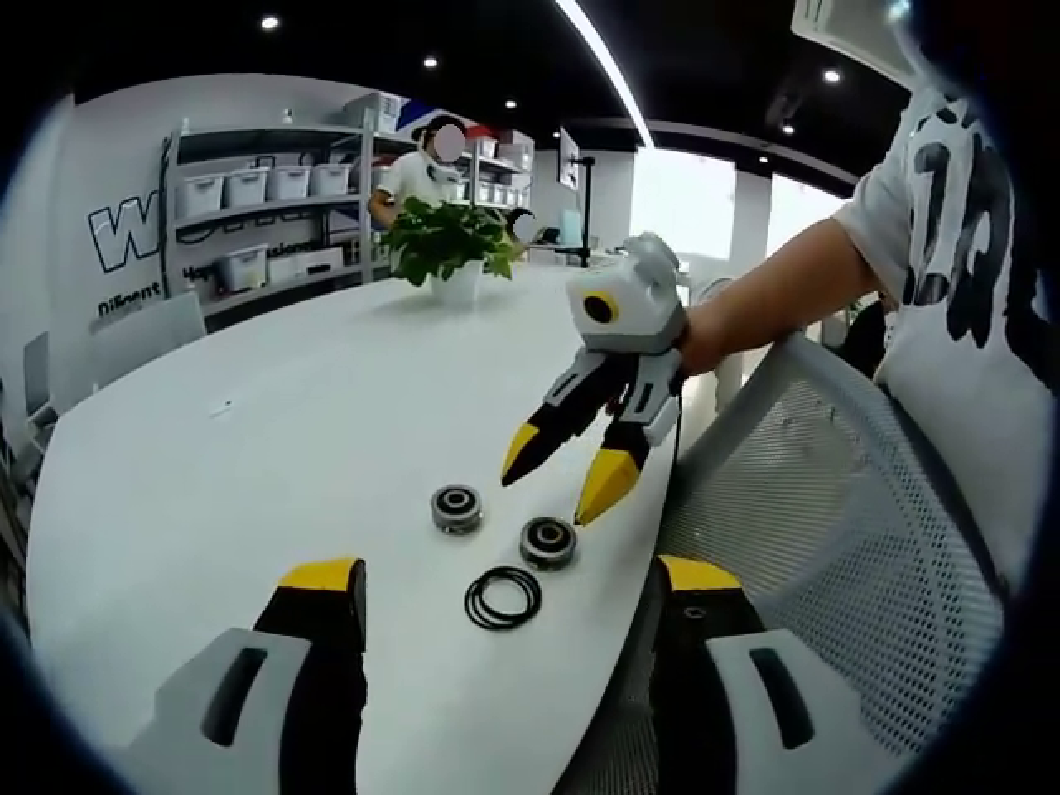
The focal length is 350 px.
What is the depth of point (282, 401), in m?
0.42
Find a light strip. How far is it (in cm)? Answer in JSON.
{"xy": [638, 120], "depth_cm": 306.9}
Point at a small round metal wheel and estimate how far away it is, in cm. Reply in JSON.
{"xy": [454, 504], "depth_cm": 27.3}
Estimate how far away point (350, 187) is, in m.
2.20
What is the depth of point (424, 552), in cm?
24.5
